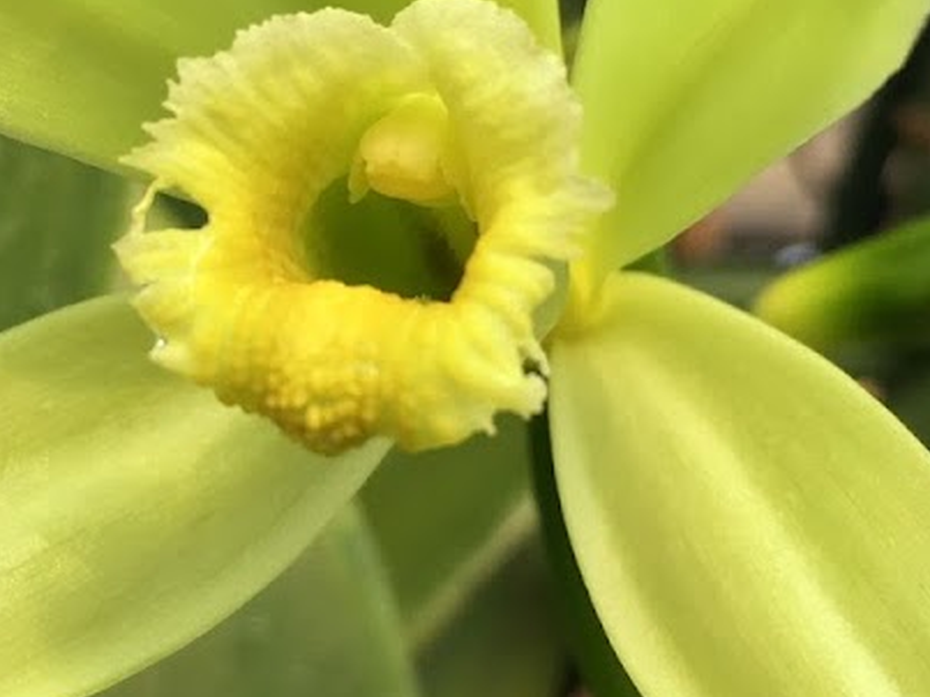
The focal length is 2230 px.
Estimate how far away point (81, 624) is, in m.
0.13
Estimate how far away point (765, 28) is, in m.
0.12
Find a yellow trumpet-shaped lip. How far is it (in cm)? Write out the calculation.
Pixel: (358, 144)
Endpoints: (165, 365), (559, 61)
Span in pixels = sqrt((559 - 165)^2 + (365 - 61)^2) = 498 px
Physical span: about 2.8 cm
Depth = focal length * physical span / span in pixels = 2230 * 2.8 / 498 = 12.5 cm
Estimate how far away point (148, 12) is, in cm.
13.3
